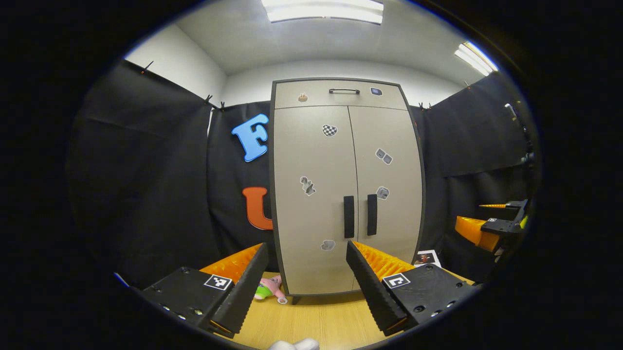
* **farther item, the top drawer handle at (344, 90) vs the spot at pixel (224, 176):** the spot at pixel (224, 176)
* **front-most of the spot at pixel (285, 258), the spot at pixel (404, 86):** the spot at pixel (285, 258)
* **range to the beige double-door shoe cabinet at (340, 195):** 453 millimeters
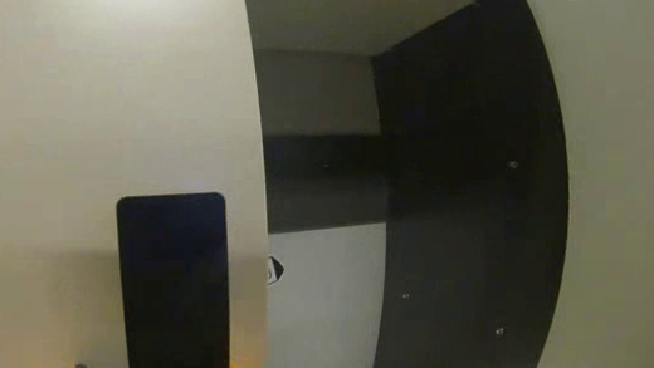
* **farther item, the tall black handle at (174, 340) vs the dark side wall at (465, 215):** the dark side wall
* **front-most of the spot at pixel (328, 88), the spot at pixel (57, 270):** the spot at pixel (57, 270)
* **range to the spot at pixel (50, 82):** 114 millimeters
